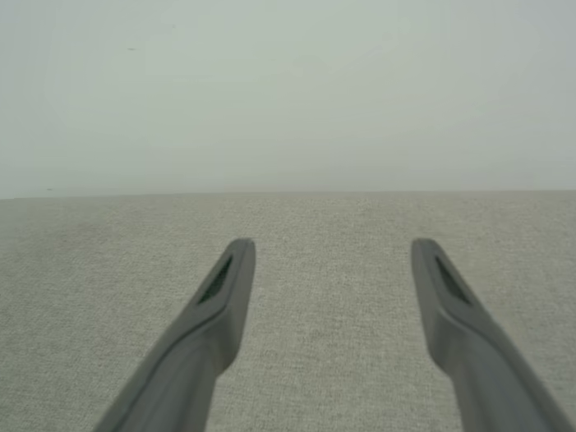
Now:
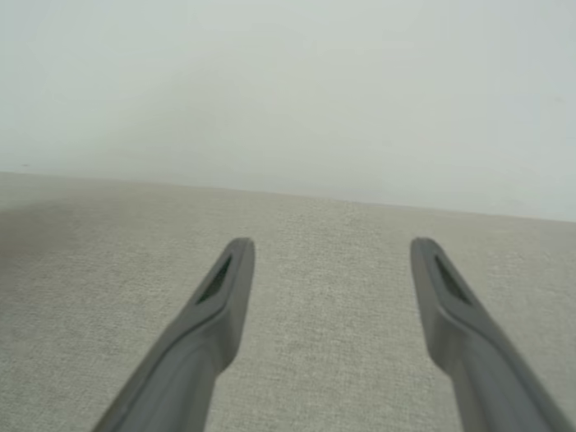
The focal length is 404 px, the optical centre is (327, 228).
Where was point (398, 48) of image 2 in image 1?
[395, 34]
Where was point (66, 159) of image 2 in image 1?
[87, 180]
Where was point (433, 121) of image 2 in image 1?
[438, 103]
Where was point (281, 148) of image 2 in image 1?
[290, 146]
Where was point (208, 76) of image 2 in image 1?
[212, 84]
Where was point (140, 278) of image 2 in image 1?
[164, 284]
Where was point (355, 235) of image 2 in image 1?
[368, 223]
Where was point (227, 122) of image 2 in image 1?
[235, 127]
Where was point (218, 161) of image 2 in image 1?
[230, 166]
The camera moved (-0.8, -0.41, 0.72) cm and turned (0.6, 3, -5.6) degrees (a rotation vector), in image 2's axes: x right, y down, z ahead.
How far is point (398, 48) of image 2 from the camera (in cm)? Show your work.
Match in image 1: (395, 34)
Lens distortion: small
Corrected for the turn = (395, 34) rotated by (-0.6, -3, 5.6) degrees = (391, 47)
Parallax in x = 391 − 398 = -7 px, too small to triangulate
Estimated depth ≈ 52.4 cm
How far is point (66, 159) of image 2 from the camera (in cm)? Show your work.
Match in image 1: (87, 180)
Lens distortion: small
Corrected for the turn = (87, 180) rotated by (-0.6, -3, 5.6) degrees = (64, 158)
Parallax in x = 64 − 66 = -2 px, too small to triangulate
Estimated depth ≈ 69.1 cm
